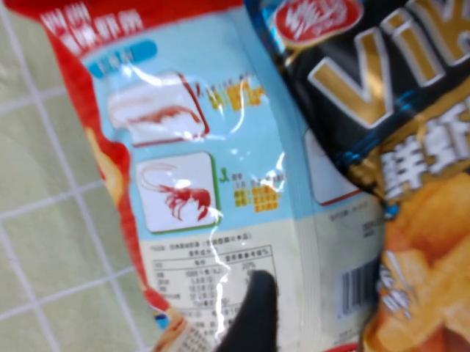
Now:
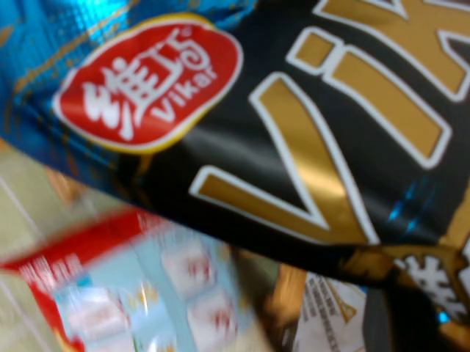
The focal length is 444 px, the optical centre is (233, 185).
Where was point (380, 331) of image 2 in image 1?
on the gripper
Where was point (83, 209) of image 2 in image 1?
out of view
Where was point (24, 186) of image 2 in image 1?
out of view
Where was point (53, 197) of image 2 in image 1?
out of view
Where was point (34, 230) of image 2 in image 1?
out of view
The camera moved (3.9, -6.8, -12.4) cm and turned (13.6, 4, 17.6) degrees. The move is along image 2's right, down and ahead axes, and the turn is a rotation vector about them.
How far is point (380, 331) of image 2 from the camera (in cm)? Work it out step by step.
In image 1: it moves with the camera, so can't triangulate
Depth ≈ 10.4 cm
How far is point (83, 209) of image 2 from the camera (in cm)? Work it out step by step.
In image 1: out of view, so can't triangulate
Depth ≈ 34.6 cm
